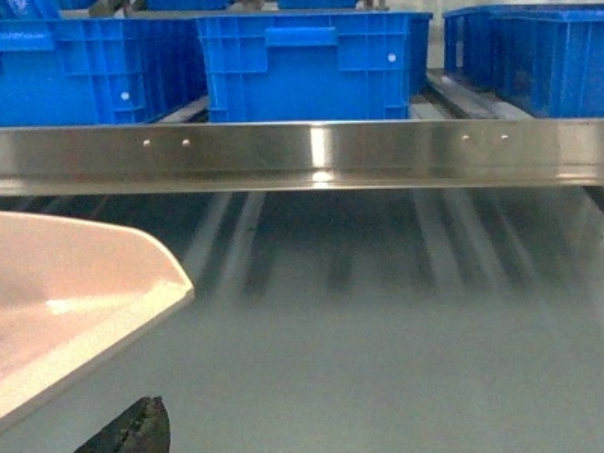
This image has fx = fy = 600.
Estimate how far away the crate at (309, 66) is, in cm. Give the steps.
Actual span ≈ 30.0 cm
Opposite edges: (208, 68), (410, 65)
Span in pixels = √((410 - 208)² + (68 - 65)²) = 202 px
Depth = focal length × actual span / span in pixels = 600 × 30.0 / 202 = 89.1 cm
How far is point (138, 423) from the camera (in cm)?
8.9
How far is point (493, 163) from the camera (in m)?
0.90
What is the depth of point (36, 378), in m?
0.22
